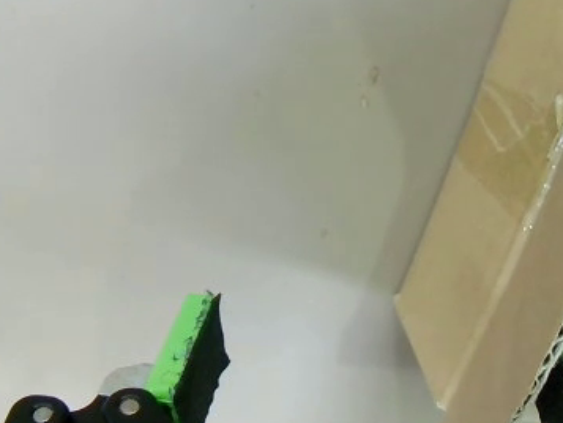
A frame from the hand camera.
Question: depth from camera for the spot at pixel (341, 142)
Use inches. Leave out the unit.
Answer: 11.9

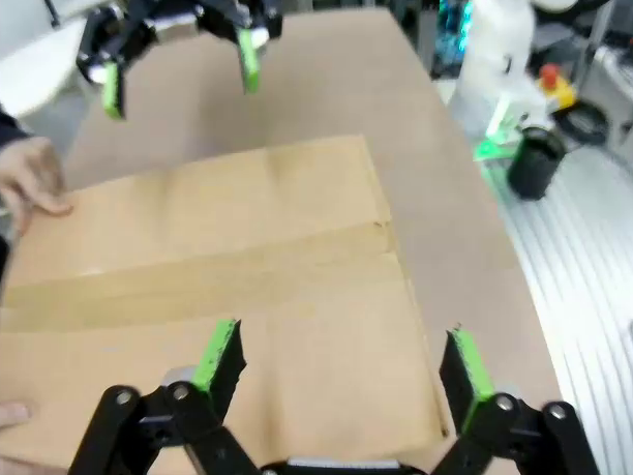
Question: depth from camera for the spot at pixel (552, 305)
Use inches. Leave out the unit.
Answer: 18.0

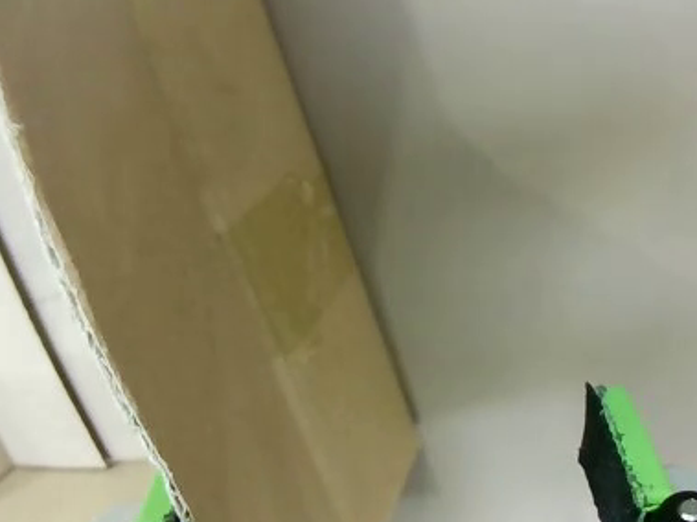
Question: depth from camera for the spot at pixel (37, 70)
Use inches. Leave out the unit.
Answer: 4.6

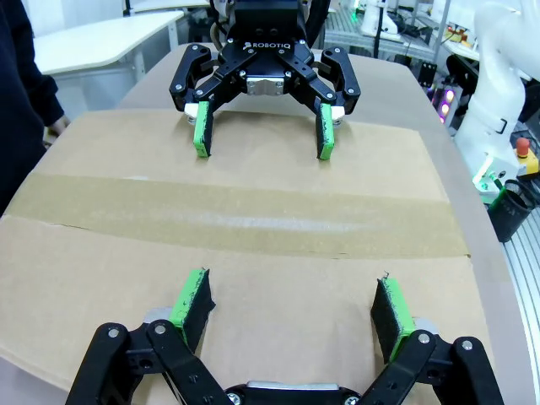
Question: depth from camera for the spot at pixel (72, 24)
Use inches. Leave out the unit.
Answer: 45.6

